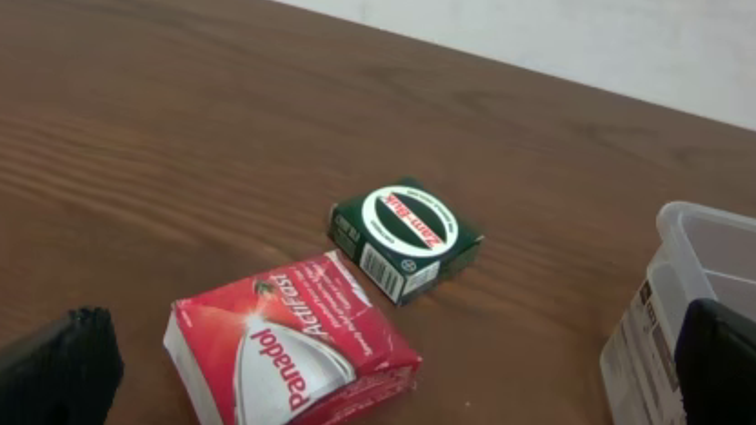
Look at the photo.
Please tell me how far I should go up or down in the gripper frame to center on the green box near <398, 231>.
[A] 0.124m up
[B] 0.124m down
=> B
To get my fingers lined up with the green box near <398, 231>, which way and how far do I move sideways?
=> 0.006m to the right
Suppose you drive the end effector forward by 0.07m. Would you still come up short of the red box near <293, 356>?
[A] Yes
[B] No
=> A
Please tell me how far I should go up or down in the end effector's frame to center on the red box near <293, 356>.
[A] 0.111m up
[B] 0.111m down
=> B
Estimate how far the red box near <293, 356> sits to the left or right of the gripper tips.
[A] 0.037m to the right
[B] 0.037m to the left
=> B
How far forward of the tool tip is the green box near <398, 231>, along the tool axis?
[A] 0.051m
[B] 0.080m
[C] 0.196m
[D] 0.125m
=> C
